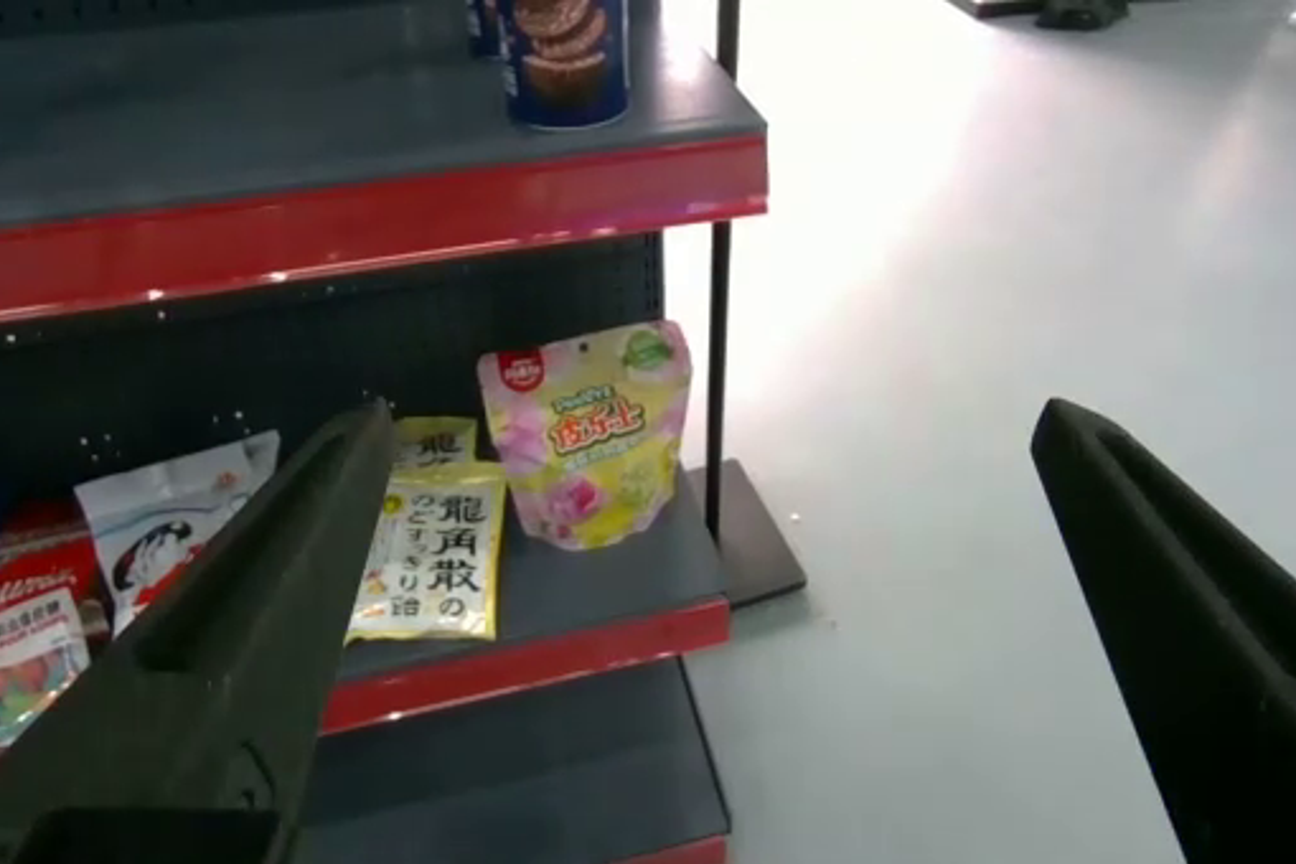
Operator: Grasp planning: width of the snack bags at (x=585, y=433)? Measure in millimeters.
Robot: Somewhere near 156 millimeters.
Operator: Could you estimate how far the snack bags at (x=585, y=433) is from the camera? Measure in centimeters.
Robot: It's roughly 68.4 centimeters from the lens.
